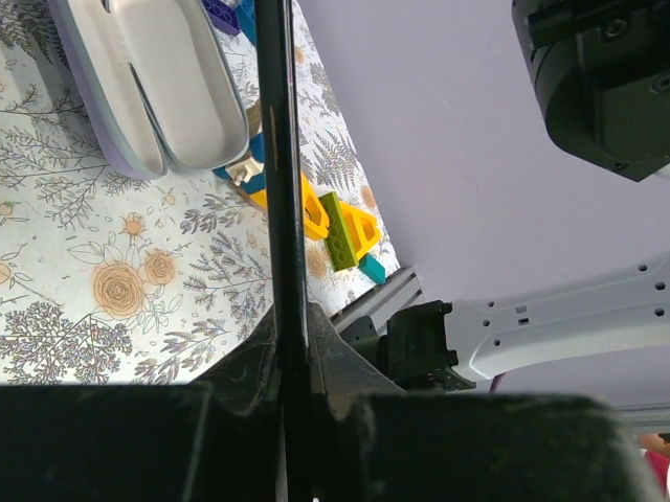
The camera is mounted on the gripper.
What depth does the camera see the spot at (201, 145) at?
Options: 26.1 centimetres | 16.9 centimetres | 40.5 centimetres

40.5 centimetres

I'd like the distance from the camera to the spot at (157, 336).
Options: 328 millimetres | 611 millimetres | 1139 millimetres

328 millimetres

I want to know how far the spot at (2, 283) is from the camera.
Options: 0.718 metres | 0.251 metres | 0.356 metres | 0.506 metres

0.251 metres

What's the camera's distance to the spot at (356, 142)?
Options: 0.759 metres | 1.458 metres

0.759 metres

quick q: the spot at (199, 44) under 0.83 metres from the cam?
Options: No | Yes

Yes

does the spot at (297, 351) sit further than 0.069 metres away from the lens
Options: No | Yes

Yes

